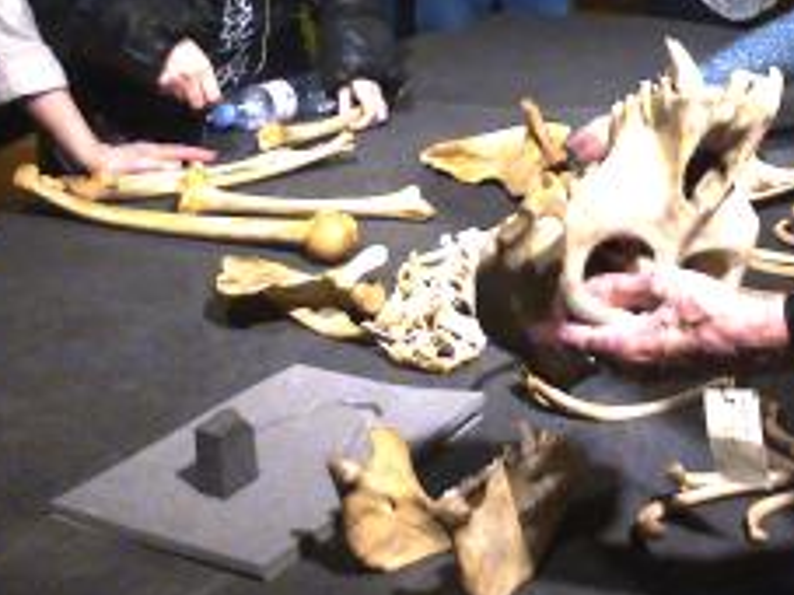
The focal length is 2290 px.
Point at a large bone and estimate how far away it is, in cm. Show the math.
Position in the image: (204, 229)
Edges: (15, 187), (358, 246)
Size in pixels = √((358 - 15)² + (246 - 187)²) = 348 px
Actual size ≈ 31.3 cm
Depth = focal length · actual size / size in pixels = 2290 · 31.3 / 348 = 206.0 cm
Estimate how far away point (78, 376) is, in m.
1.82
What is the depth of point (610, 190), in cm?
161.0
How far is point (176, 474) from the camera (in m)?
1.64
